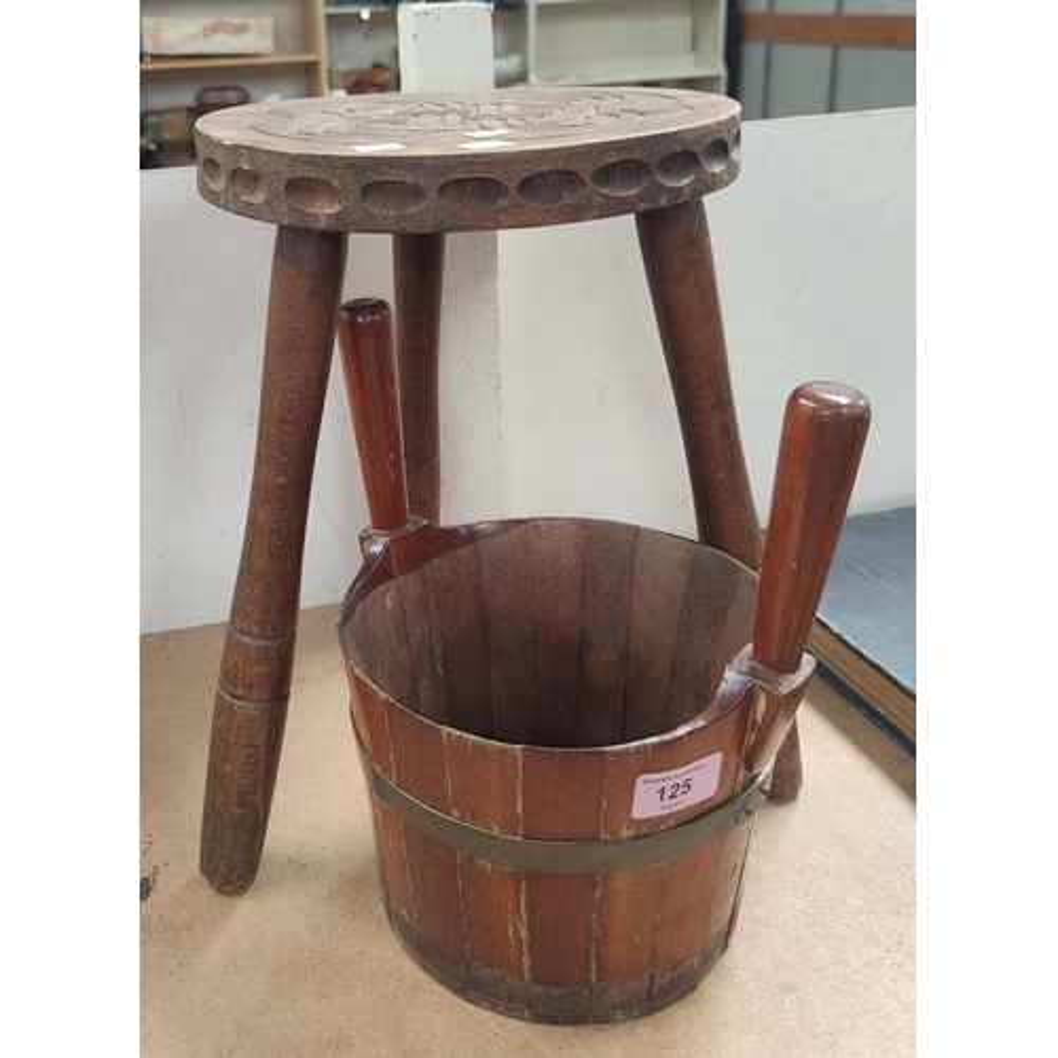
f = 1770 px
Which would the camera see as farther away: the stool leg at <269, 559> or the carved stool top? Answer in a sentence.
Measured from the camera, the farther of the stool leg at <269, 559> and the carved stool top is the stool leg.

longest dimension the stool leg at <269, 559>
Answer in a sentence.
The estimate for the length of the stool leg at <269, 559> is 14.2 inches.

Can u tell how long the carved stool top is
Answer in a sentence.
Physically, the carved stool top is about 10.4 inches in length.

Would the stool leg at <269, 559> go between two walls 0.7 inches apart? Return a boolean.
false

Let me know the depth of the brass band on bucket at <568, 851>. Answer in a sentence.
The camera sees the brass band on bucket at <568, 851> at a depth of 34.0 inches.

